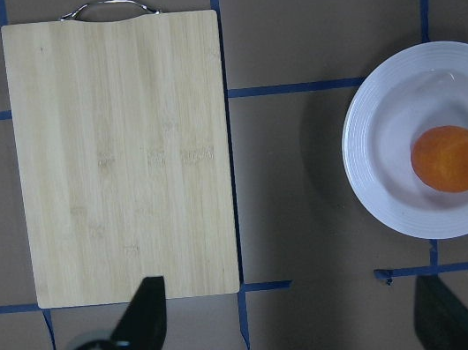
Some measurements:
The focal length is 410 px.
Measured along the approach axis, the fingertips are short of the orange by 26.5 centimeters.
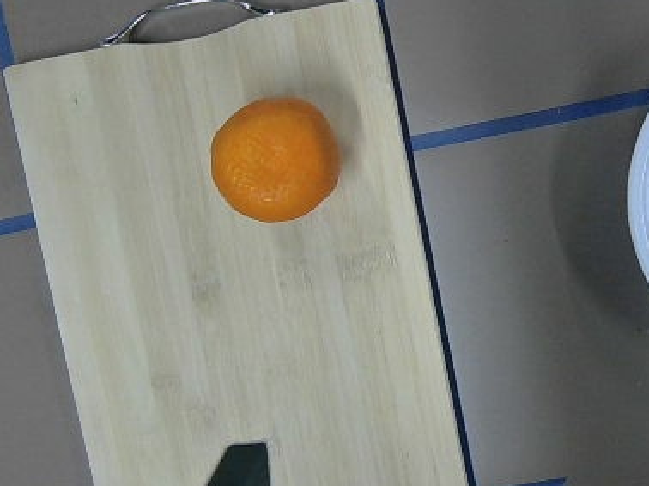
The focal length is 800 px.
Measured along the approach axis, the fingertips are short of the orange by 27.5 centimeters.
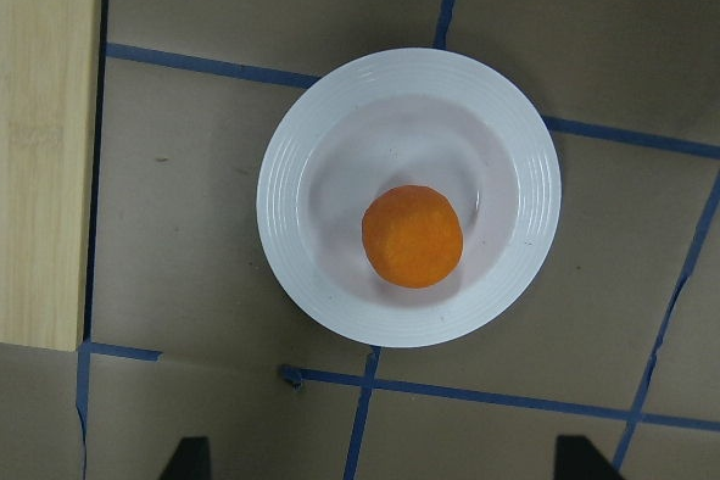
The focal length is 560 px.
Measured along the approach axis, the fingertips are short of the orange by 22.4 centimeters.
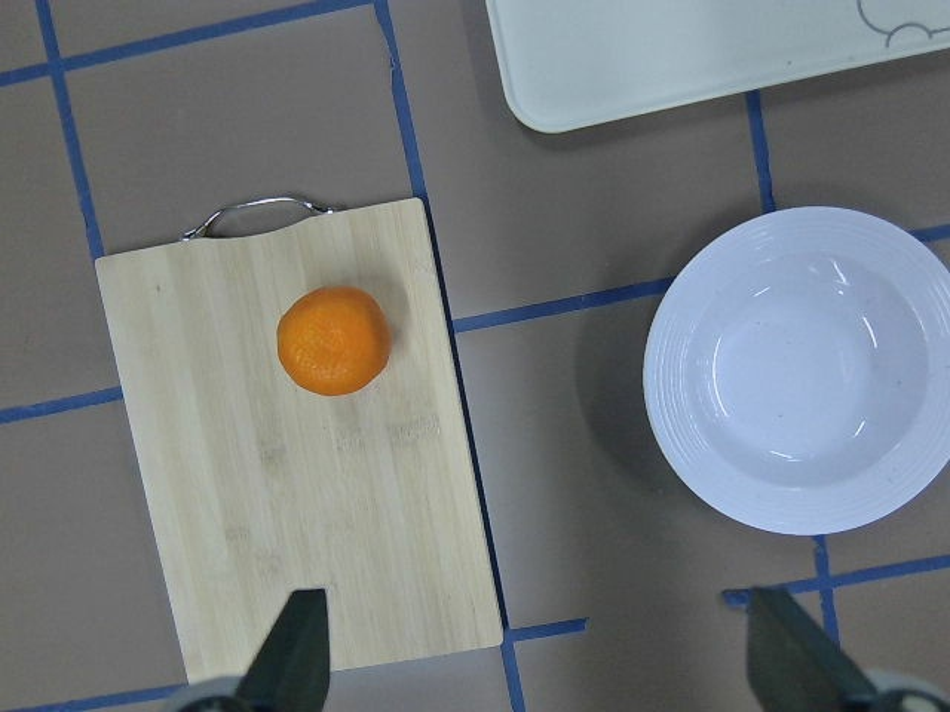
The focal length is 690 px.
Measured along the approach axis, the fingertips are short of the orange by 26.7 centimeters.
